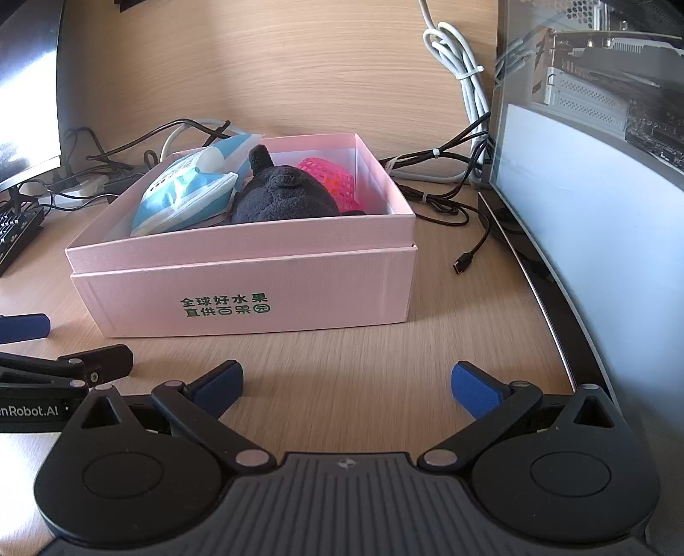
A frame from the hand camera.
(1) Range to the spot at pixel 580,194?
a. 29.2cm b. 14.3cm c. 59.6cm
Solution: b
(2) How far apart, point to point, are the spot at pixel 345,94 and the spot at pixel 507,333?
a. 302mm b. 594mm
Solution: a
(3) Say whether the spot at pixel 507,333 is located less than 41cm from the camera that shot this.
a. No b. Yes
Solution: b
